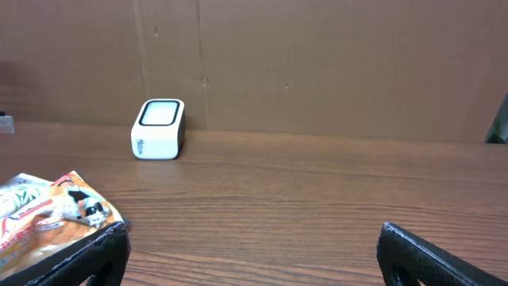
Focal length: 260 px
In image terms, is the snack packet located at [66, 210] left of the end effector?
Yes

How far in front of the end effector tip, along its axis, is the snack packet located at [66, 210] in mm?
166 millimeters

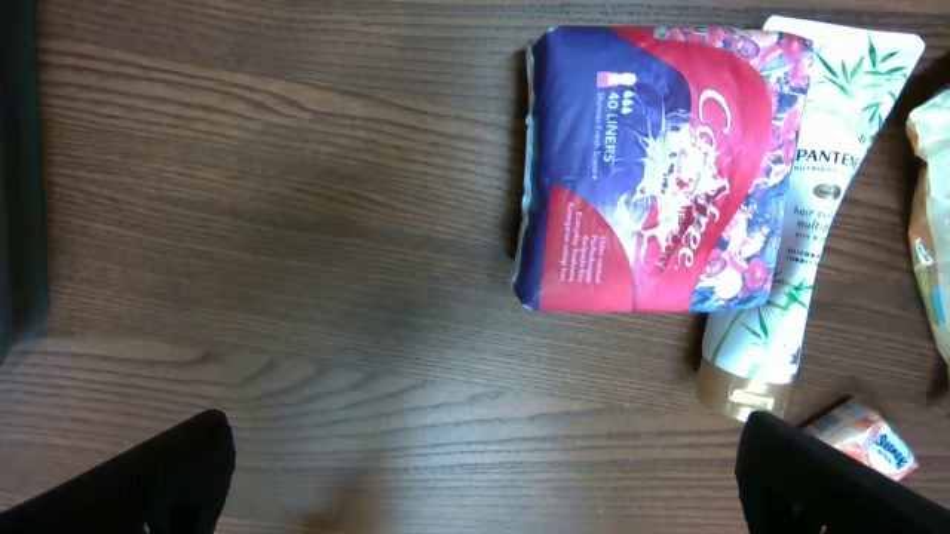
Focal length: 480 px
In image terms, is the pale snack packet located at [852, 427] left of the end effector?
No

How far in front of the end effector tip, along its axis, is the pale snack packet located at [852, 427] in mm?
157 millimeters

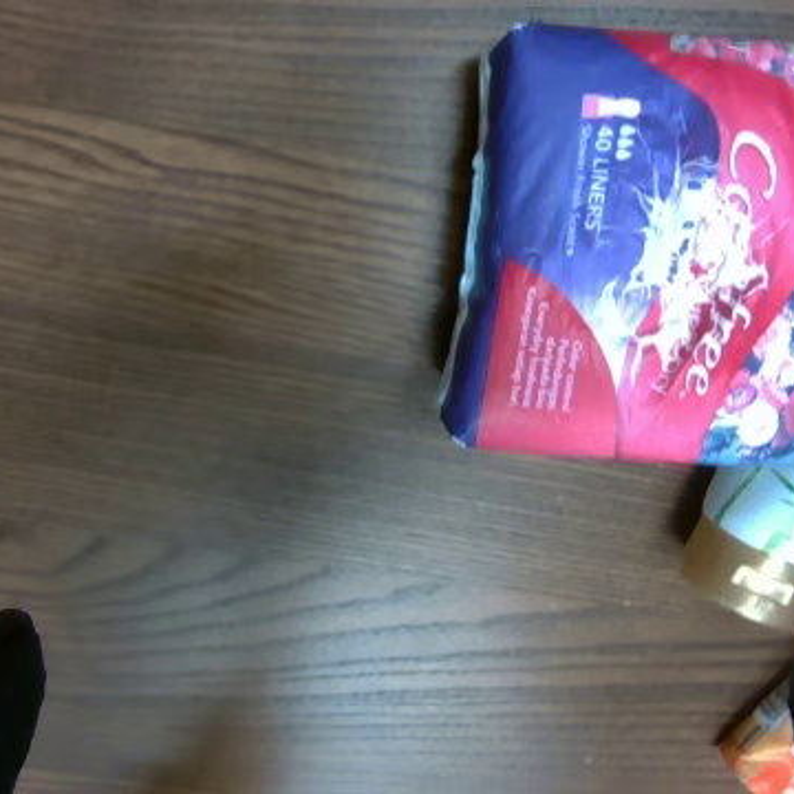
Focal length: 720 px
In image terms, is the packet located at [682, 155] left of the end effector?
No

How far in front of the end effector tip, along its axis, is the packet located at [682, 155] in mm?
148 millimeters

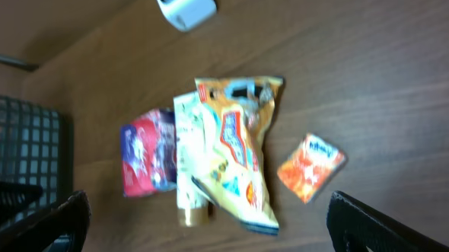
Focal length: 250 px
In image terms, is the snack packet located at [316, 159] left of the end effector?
No

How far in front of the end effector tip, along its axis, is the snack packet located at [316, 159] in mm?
176 millimeters

